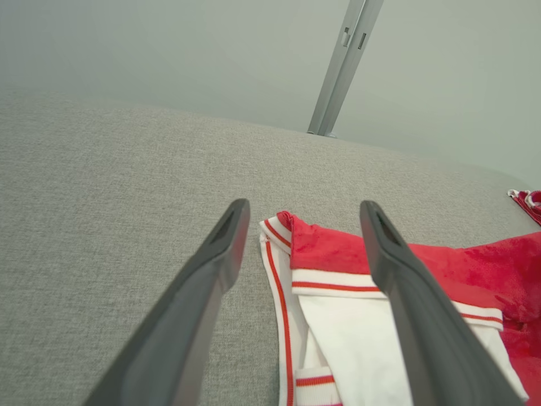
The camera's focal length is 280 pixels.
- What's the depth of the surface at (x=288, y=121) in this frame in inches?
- 28.4 inches
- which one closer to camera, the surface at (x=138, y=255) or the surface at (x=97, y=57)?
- the surface at (x=138, y=255)
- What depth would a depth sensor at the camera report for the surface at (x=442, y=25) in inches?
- 23.2 inches
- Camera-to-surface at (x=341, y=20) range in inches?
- 22.5 inches
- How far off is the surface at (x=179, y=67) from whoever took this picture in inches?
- 24.3 inches
